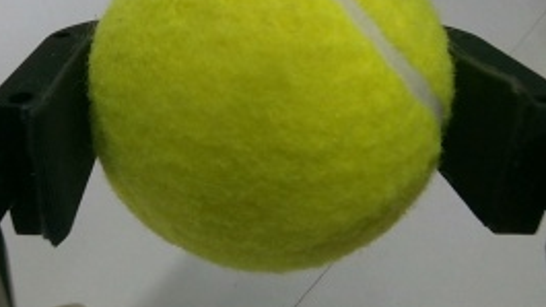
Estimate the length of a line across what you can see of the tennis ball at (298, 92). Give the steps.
Real size: about 5.4 cm
Endpoints: (91, 92), (452, 92)
Apparent size = 452 - 91 = 361 px
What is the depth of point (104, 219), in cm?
18.2
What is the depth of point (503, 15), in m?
0.30
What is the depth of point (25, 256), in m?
0.17
